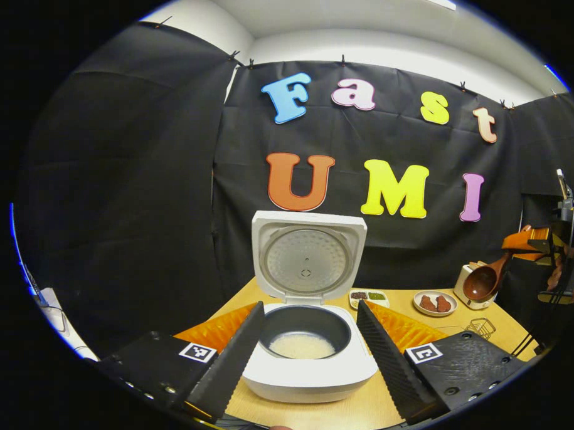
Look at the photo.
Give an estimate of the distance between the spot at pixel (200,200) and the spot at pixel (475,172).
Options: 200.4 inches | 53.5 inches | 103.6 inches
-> 53.5 inches
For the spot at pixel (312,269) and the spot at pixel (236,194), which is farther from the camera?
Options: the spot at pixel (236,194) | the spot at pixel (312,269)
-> the spot at pixel (236,194)
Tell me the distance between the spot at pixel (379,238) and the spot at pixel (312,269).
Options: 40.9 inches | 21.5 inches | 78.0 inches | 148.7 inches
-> 21.5 inches
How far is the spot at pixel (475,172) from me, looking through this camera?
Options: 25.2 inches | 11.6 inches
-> 25.2 inches
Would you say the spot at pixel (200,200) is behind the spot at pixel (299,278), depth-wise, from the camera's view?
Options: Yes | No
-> Yes
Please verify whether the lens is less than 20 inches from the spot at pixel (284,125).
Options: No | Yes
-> No
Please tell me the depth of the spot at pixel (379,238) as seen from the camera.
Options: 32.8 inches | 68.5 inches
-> 32.8 inches
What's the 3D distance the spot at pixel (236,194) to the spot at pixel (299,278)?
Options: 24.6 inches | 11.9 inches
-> 24.6 inches
